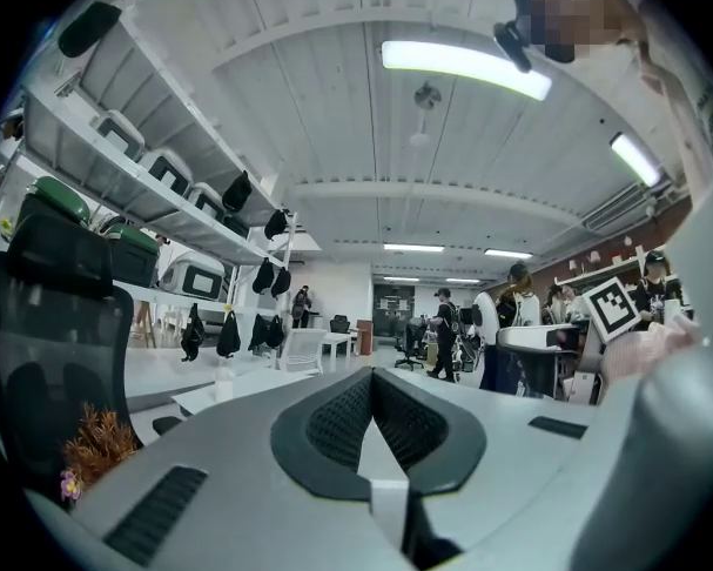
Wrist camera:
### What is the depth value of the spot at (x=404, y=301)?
It's about 198.5 inches away.

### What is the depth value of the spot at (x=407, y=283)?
It's about 202.5 inches away.

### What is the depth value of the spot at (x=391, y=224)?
It's about 131.3 inches away.

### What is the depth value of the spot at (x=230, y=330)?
It's about 35.1 inches away.

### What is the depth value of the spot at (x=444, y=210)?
It's about 104.3 inches away.

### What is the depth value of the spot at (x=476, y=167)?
It's about 66.0 inches away.

